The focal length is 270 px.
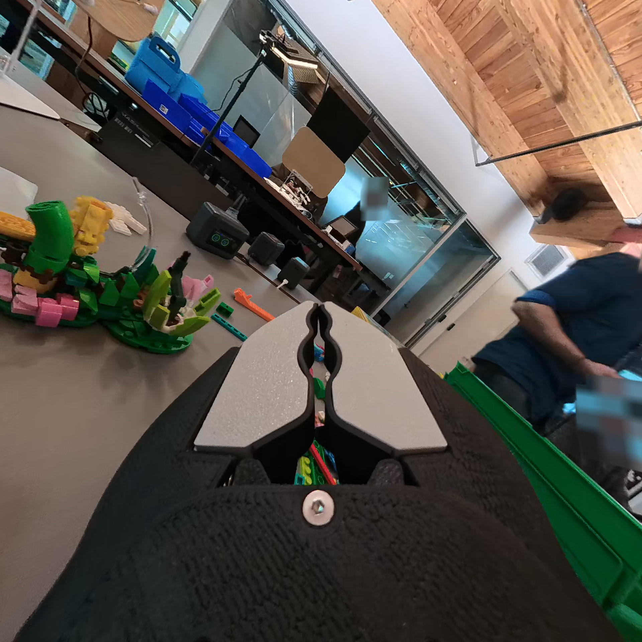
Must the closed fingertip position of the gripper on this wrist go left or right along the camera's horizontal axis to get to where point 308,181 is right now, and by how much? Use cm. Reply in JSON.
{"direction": "left", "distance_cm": 7.3}

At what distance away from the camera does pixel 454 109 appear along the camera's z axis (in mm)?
3360

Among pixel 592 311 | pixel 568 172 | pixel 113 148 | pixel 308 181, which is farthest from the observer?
pixel 568 172

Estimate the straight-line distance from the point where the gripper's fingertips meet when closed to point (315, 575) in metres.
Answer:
0.113

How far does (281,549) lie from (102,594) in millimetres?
27

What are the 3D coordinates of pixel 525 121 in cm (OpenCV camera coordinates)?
(248.6, -242.9, 328.0)

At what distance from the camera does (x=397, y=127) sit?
3438 mm

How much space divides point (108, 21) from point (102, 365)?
51.5cm

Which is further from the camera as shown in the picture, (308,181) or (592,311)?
(308,181)

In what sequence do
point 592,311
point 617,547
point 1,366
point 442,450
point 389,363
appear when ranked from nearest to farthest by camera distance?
1. point 442,450
2. point 389,363
3. point 1,366
4. point 617,547
5. point 592,311

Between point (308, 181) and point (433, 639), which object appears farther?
point (308, 181)

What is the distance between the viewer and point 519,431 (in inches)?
12.07

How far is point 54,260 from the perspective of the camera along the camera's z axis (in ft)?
0.478

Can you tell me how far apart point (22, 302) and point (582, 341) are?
1.439 meters

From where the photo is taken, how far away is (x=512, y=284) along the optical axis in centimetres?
443.2

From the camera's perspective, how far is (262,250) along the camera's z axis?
22.95 inches

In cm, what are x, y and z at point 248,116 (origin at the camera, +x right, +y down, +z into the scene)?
(-90.1, -253.3, 333.7)

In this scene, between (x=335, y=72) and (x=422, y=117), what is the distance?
1197mm

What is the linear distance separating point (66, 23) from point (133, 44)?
120.7 cm

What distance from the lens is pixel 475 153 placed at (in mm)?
3614

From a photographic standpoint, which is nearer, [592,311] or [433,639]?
[433,639]

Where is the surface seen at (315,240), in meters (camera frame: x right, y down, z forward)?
(-0.036, -0.530, 1.781)

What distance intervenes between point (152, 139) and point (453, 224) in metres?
4.236

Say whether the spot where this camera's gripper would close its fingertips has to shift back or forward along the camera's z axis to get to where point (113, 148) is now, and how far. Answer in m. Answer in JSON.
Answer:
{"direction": "forward", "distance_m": 0.375}

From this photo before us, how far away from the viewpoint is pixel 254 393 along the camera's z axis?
0.078 metres

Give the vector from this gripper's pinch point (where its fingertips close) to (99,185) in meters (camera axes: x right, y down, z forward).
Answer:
(-0.277, -0.161, 0.193)

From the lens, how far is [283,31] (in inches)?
124.10
